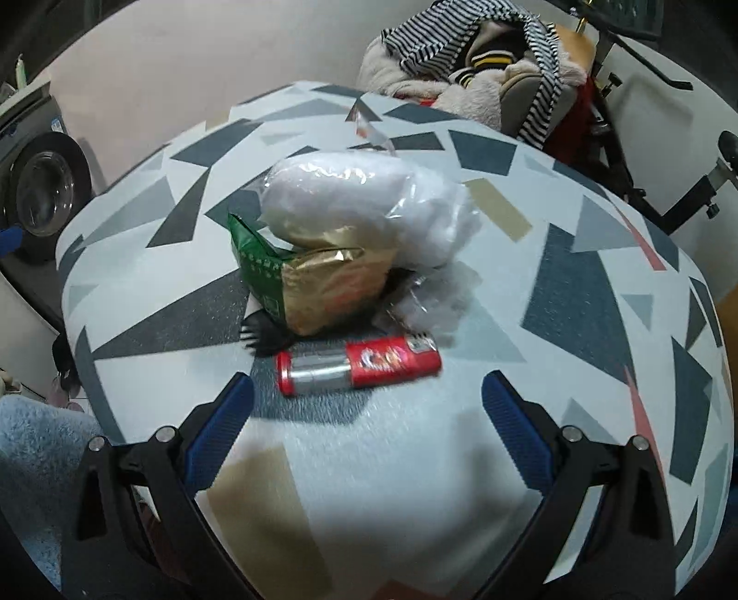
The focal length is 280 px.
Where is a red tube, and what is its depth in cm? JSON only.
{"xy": [360, 364], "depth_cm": 13.8}
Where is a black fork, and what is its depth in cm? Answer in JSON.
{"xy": [263, 339], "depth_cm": 15.3}
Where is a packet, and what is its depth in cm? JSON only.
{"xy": [309, 286], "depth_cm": 13.1}
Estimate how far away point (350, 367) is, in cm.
13.8
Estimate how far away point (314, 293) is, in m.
0.13
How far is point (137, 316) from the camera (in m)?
0.16
